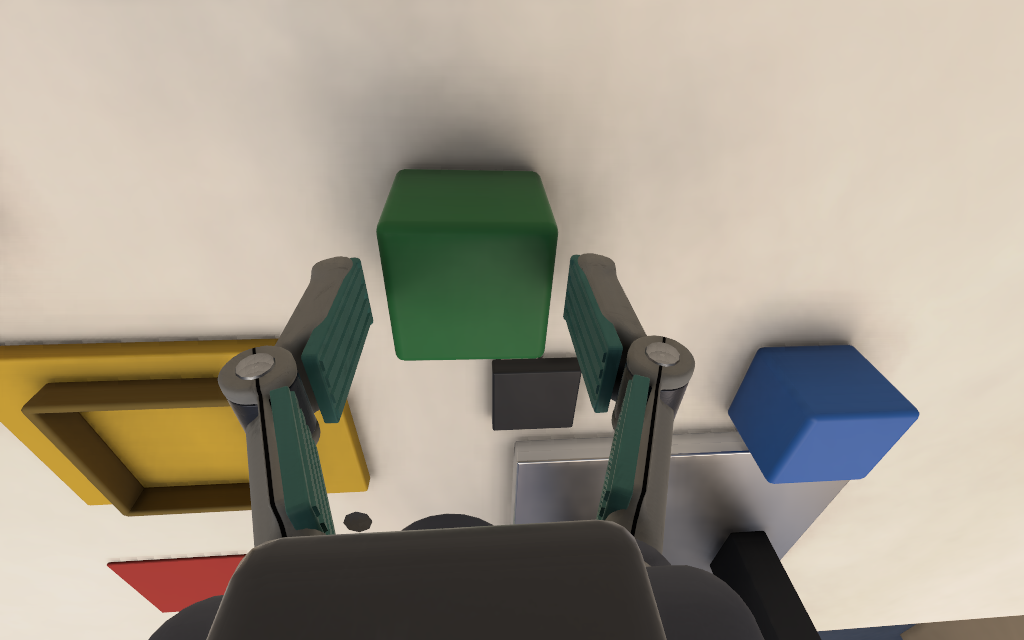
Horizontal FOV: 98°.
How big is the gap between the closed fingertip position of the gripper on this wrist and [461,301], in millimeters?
24

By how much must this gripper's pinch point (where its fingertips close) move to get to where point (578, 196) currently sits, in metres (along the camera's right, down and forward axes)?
(0.043, -0.051, 0.061)

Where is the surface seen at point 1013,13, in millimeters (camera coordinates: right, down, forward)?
(185, -113, 165)

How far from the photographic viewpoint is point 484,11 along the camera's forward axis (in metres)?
0.153

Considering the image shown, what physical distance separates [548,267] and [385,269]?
0.055 metres

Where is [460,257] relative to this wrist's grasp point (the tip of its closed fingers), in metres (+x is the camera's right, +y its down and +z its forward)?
(-0.004, -0.017, 0.013)

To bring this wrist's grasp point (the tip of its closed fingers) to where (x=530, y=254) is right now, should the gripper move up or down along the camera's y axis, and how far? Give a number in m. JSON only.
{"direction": "up", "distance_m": 0.018}

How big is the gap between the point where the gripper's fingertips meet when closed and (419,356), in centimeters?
4.8

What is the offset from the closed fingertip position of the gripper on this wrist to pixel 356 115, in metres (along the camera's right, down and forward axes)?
(-0.046, -0.074, 0.034)

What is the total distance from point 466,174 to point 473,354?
7.2 centimetres

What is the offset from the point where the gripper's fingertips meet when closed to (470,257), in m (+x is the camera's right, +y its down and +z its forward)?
(-0.001, -0.017, 0.013)

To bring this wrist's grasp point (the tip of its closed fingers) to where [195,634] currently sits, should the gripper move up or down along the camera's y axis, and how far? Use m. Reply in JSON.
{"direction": "down", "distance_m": 0.037}

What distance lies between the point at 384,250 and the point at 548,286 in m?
0.057

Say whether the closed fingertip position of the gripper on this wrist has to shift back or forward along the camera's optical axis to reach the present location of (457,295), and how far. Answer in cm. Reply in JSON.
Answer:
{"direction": "forward", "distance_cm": 2.2}

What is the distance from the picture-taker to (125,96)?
161 mm

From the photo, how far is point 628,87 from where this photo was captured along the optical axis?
0.171 m

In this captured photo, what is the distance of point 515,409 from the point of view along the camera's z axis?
26.3cm

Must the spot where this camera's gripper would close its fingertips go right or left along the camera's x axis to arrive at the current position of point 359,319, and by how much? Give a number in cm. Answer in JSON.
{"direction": "left", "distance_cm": 3.2}

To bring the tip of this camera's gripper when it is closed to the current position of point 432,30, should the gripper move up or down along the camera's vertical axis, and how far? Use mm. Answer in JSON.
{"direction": "up", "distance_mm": 97}

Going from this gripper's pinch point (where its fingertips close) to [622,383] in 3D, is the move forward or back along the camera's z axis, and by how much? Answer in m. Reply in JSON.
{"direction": "back", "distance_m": 0.027}
